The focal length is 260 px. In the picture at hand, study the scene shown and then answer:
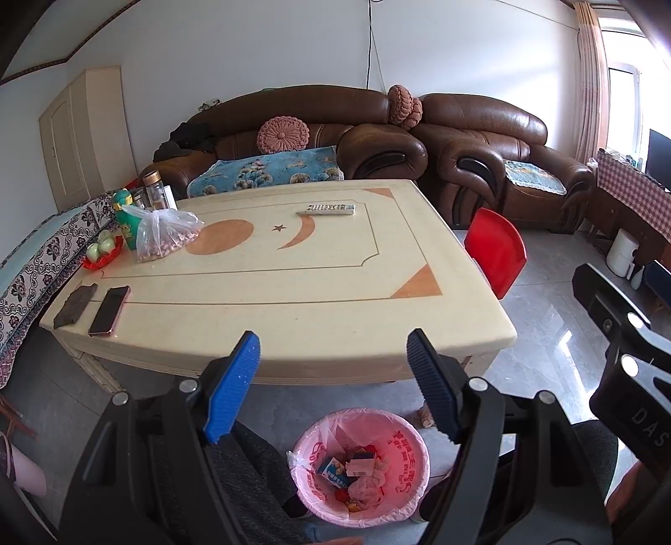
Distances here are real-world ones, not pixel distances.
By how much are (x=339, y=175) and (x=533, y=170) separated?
55.86 inches

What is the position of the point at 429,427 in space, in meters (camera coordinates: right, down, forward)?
(0.288, 0.484, 0.646)

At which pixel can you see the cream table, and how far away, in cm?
[293,361], 36.7 cm

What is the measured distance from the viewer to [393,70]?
5.372 feet

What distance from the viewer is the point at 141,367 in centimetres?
39.4

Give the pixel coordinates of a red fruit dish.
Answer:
(102, 254)

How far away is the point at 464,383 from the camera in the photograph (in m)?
0.08

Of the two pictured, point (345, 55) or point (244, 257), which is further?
point (345, 55)

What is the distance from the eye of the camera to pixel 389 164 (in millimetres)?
1298

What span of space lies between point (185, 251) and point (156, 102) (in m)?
2.35

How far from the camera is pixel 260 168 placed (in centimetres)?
138.7

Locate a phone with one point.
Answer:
[110, 310]

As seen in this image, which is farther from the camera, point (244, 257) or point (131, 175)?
point (131, 175)

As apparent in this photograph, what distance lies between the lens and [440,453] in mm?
572

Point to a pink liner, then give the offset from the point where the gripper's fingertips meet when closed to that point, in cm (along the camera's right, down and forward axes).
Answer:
[405, 455], offset (15.5, 37.8, 32.0)

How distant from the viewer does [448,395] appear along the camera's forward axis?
7.4cm

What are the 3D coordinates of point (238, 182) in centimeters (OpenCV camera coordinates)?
(-56.0, -50.5, 135.3)

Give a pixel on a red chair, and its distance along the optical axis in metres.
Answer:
(497, 252), 0.636 metres

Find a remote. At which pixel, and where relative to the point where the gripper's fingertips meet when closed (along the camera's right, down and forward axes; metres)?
(328, 208), offset (-0.019, -0.211, 0.601)

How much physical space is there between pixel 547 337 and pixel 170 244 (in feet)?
4.83

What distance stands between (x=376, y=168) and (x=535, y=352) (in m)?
1.20

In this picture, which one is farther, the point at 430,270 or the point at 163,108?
the point at 163,108

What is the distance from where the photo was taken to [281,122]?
158.8 centimetres
